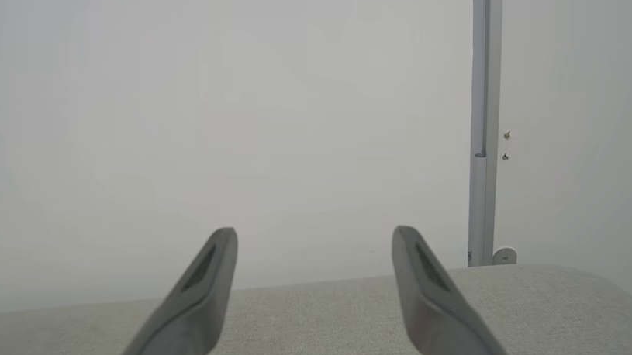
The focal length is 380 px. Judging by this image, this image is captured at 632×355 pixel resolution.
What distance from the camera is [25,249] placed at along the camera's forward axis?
644 mm

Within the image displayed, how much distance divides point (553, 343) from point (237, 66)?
1.673ft

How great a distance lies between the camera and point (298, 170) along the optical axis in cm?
61.9

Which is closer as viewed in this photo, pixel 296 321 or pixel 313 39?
pixel 296 321

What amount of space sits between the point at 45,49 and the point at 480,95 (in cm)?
65.6

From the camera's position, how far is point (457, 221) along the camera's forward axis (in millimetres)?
657

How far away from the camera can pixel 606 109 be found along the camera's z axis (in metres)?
0.64

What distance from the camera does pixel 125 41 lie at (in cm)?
54.5

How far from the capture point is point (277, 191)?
628 mm

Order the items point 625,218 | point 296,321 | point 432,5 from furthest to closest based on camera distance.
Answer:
point 625,218 → point 432,5 → point 296,321

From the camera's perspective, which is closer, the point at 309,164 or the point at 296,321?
the point at 296,321

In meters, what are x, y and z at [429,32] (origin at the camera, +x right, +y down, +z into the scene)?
(0.165, -0.211, 0.561)

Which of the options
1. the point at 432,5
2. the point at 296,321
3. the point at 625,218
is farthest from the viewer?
the point at 625,218

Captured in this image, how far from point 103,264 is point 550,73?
0.81 m

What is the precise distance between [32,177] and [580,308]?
0.78 m

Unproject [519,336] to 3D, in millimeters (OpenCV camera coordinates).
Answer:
(202, 158, 385)

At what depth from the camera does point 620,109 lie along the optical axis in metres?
0.64

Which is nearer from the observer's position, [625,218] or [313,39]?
[313,39]

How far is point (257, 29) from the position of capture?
21.59 inches

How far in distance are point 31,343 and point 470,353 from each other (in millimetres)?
567

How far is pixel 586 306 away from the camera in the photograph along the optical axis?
1.386 ft

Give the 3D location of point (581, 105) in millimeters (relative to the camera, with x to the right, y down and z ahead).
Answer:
(438, -118, 635)

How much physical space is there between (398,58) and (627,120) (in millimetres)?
418
